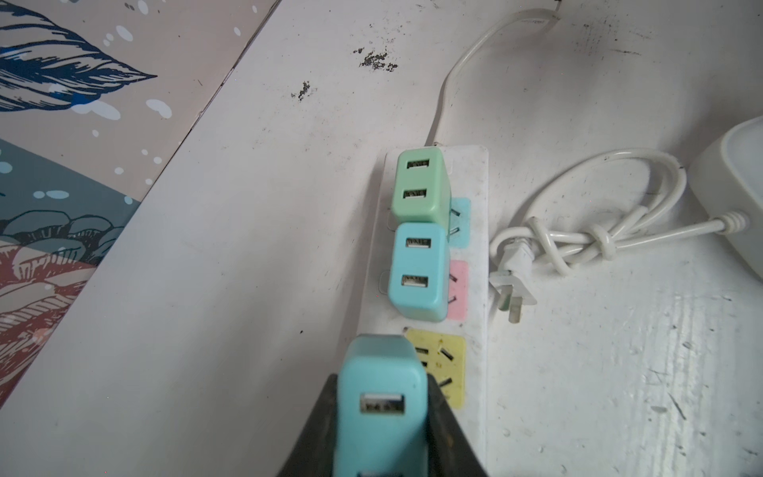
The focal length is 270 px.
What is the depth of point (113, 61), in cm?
30.7
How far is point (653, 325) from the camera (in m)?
0.156
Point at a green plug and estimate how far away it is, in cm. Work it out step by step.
Pixel: (422, 184)
Opposite edges: (419, 222), (426, 148)
Size in pixels = √((426 - 419)² + (222 - 148)²) = 74 px
Actual size ≈ 4.1 cm
Distance from the camera = focal length × actual size / size in pixels = 270 × 4.1 / 74 = 15.0 cm
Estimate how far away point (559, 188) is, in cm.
19.8
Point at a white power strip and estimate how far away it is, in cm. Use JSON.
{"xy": [382, 320], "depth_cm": 16.7}
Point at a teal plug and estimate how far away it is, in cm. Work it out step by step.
Pixel: (382, 376)
Opposite edges: (337, 405), (427, 406)
Size in pixels = √((427 - 337)² + (406 - 405)²) = 90 px
Actual size ≈ 2.5 cm
Distance from the camera = focal length × actual size / size in pixels = 270 × 2.5 / 90 = 7.5 cm
